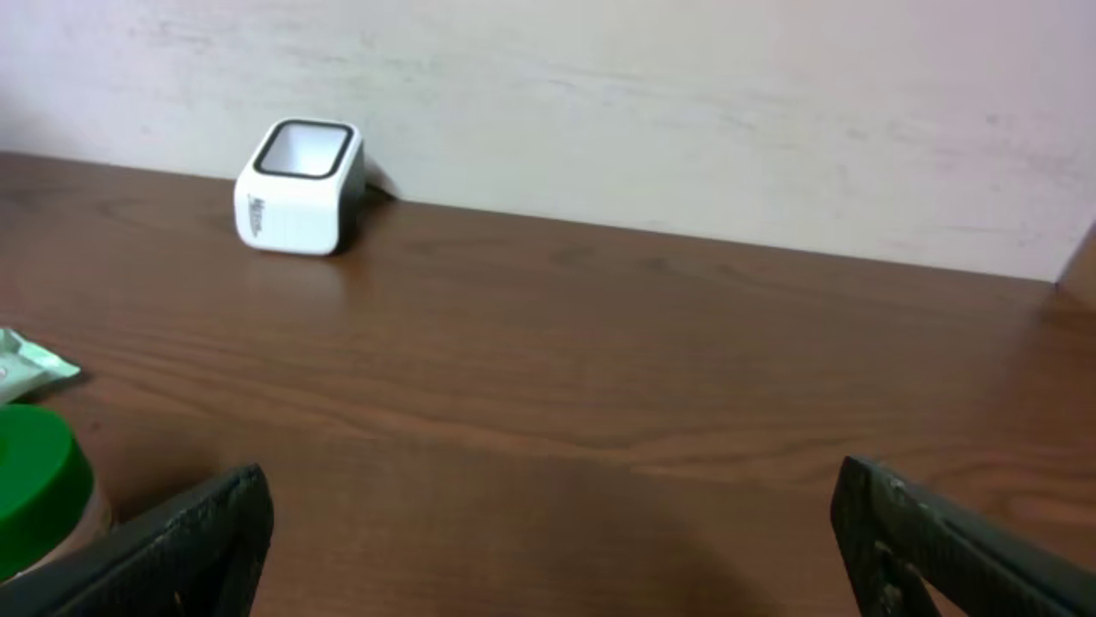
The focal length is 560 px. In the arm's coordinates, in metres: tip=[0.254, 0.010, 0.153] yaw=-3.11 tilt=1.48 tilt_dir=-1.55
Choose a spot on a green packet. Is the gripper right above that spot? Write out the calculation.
Green packet: at (31, 367)
Spot straight below the gripper: below the picture
Error right in the picture ≈ -0.281 m
Error up in the picture ≈ 0.185 m
Picture right, in the arm's axes = (cos(yaw), sin(yaw)) = (cos(-3.11), sin(-3.11)) = (-1.000, -0.032)
Picture up, in the arm's axes = (-sin(yaw), cos(yaw)) = (0.032, -1.000)
Move = error right * picture right + error up * picture up = -0.281 * (-1.000, -0.032) + 0.185 * (0.032, -1.000) = (0.287, -0.176) m
Target = tip + move = (0.254, 0.010) + (0.287, -0.176) = (0.541, -0.166) m
Distance to move = sqrt(0.287^2 + (-0.176)^2) = 0.337 m
Lined up (within 0.02 m)? 0.337 >= 0.02, so no
